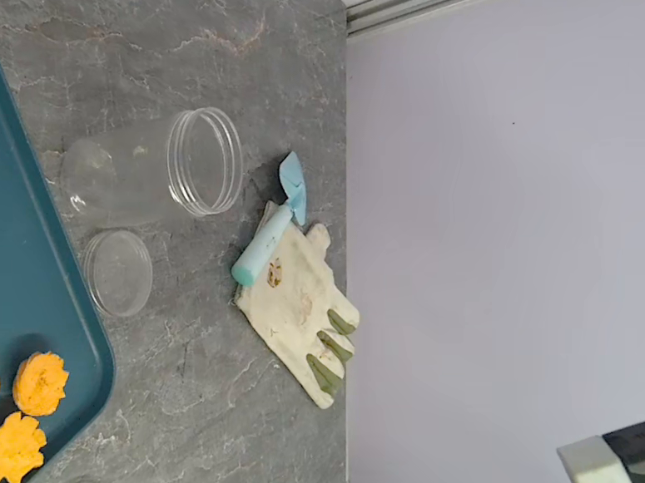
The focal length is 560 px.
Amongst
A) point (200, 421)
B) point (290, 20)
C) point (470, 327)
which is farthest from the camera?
point (470, 327)

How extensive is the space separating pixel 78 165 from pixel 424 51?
59.3cm

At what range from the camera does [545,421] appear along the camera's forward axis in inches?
30.62

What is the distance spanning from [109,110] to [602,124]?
23.13 inches

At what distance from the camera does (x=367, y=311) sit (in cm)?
86.7

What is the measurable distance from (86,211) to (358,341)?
0.548 m

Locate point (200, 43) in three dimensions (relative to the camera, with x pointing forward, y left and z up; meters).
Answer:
(0.538, 0.119, 0.176)

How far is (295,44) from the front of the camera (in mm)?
710

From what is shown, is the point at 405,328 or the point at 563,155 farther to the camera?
the point at 405,328

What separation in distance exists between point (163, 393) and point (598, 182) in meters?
0.566

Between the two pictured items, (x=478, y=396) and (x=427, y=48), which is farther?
(x=427, y=48)

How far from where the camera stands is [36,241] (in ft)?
1.136

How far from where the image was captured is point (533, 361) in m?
0.787

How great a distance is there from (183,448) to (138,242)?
18.1 cm

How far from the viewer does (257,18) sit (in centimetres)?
63.4

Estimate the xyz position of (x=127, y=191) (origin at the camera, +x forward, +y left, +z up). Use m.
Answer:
(0.434, 0.157, 0.039)

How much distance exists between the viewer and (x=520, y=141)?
2.665 feet

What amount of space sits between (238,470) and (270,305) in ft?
0.543

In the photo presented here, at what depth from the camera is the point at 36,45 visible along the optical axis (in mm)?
363

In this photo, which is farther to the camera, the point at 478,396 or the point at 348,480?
the point at 348,480

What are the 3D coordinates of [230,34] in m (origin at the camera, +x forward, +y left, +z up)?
(0.586, 0.098, 0.197)

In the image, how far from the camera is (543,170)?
2.623ft

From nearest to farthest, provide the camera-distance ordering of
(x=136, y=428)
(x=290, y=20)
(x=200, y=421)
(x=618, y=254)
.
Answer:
(x=136, y=428) < (x=200, y=421) < (x=290, y=20) < (x=618, y=254)
